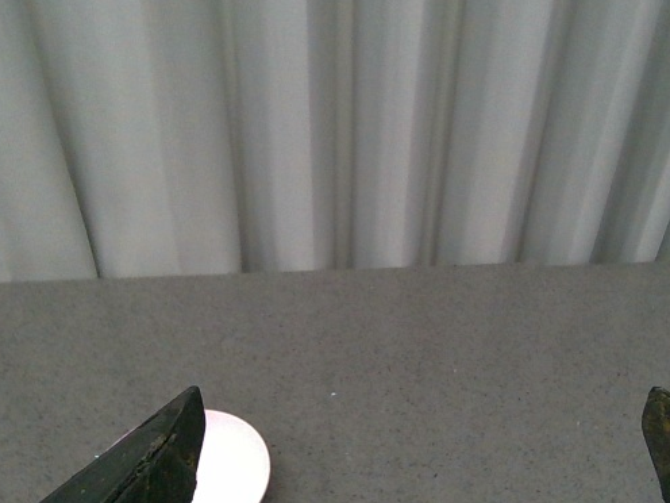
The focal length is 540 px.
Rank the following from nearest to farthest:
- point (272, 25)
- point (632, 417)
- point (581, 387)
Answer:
1. point (632, 417)
2. point (581, 387)
3. point (272, 25)

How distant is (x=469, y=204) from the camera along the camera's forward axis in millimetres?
721

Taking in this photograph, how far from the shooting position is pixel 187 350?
558 millimetres

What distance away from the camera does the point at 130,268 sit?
2.274 feet

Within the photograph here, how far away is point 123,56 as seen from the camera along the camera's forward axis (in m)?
0.563

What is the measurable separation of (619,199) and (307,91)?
1.495 ft

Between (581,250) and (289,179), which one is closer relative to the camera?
(289,179)

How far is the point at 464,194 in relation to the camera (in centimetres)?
71.8

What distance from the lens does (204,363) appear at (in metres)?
0.541

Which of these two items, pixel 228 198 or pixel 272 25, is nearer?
pixel 272 25

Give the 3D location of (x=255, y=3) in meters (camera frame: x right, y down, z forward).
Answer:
(-0.080, -0.253, 0.568)

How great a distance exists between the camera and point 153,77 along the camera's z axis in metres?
0.573

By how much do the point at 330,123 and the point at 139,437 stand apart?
0.592 metres

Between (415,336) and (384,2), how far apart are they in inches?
14.27

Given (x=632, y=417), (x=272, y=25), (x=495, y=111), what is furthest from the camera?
(x=495, y=111)

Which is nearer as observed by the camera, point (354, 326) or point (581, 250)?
point (354, 326)

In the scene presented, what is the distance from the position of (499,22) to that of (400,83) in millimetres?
129

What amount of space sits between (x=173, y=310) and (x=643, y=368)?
518 millimetres

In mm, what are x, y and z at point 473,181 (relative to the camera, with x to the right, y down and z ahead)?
(182, -91, 704)

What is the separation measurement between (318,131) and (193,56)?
0.503ft

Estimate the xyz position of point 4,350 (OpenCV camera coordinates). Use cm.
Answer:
(-33.3, 10.1, 55.5)

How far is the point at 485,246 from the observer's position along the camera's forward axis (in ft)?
2.439

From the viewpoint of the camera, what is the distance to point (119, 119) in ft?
1.961
